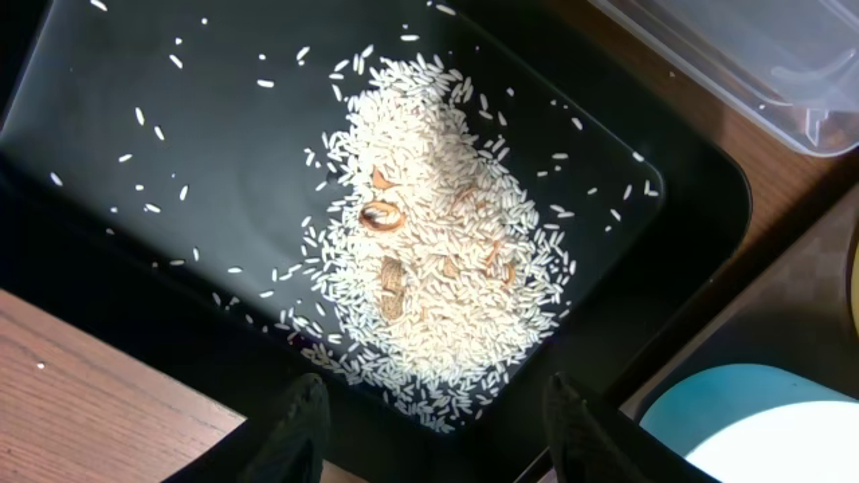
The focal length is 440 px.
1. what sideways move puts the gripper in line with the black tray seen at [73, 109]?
15 cm left
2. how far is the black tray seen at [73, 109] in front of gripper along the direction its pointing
11 cm
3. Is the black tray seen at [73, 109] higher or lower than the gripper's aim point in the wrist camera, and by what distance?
4 cm up
